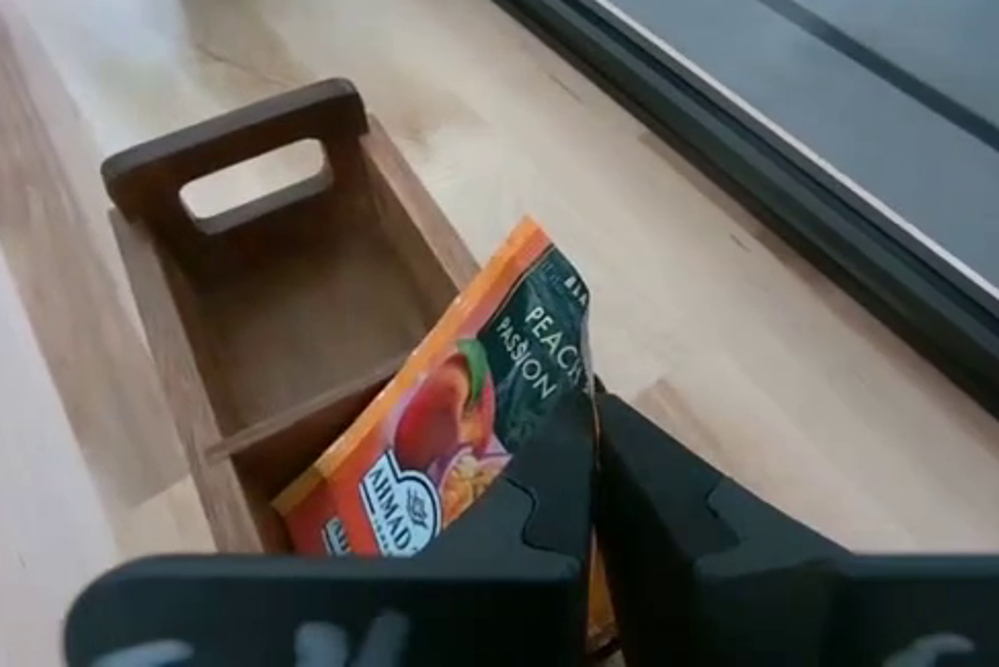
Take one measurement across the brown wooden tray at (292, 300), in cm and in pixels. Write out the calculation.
Physical size ≈ 7.8 cm
Opposite edges: (157, 364), (470, 259)
Size in pixels = sqrt((470 - 157)^2 + (364 - 259)^2) = 330 px
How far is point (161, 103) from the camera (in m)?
0.274
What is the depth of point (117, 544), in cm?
17.7
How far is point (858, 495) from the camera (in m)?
0.189
